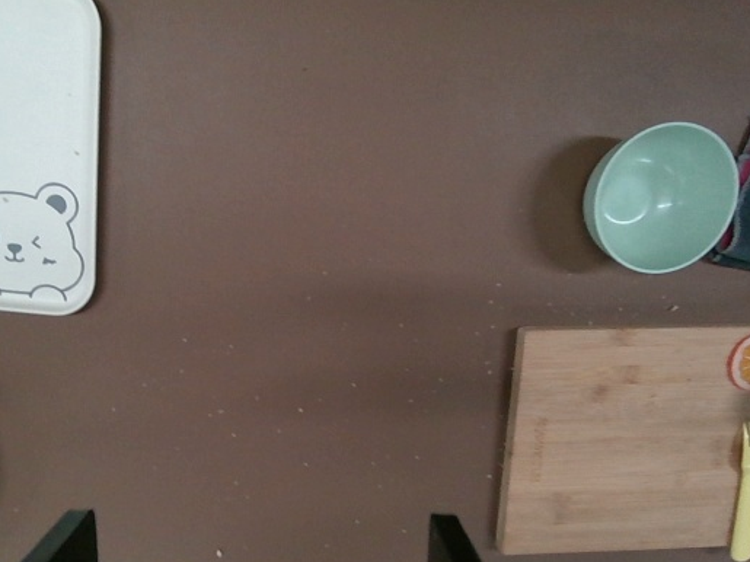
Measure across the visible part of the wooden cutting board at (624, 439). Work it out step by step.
True span ≈ 23.3 cm
Opposite edges: (507, 439), (739, 439)
Span in the image = 739 - 507 = 232 px
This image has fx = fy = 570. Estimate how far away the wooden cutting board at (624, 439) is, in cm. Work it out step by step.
Distance from the camera = focal length * true span / span in the image = 570 * 23.3 / 232 = 57.2 cm
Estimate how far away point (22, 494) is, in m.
0.540
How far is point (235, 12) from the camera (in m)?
0.448
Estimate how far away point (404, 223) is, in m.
0.497
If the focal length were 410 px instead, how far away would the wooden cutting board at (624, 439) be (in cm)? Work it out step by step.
Distance from the camera = focal length * true span / span in the image = 410 * 23.3 / 232 = 41.2 cm
